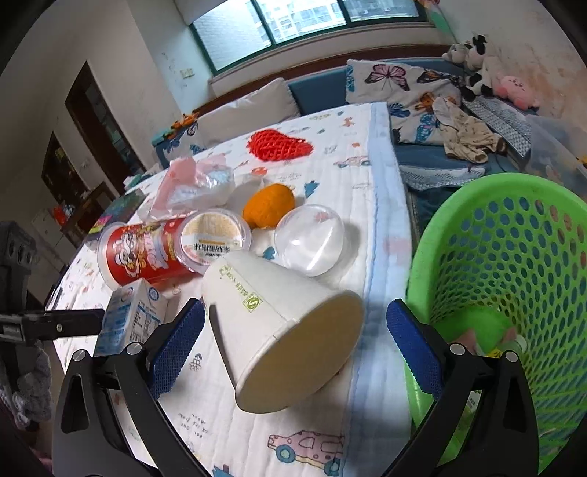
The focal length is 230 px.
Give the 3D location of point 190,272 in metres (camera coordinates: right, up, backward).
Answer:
(-0.104, -0.035, -0.205)

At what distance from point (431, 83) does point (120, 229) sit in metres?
1.216

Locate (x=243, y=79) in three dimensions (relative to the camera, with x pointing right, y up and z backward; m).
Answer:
(-0.456, 1.393, -1.613)

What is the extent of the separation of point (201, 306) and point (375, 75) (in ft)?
3.775

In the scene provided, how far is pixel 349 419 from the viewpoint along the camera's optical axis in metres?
0.088

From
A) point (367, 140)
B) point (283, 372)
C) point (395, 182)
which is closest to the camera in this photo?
point (283, 372)

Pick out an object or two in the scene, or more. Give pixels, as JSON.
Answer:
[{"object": "blue window seat", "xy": [323, 87]}, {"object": "wide window", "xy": [301, 22]}, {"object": "dark wooden doorway", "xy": [91, 121]}]

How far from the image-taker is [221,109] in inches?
43.44

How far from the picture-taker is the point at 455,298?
242mm

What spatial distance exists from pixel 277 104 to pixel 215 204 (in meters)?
1.046

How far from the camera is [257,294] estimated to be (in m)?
0.096

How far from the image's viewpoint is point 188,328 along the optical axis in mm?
91

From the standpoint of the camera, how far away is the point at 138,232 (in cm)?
19.2

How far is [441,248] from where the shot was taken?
0.439ft

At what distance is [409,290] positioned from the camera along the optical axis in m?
0.119

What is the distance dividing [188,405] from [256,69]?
2119 mm

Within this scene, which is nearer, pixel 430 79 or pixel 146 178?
pixel 430 79

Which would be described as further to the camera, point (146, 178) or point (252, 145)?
point (146, 178)
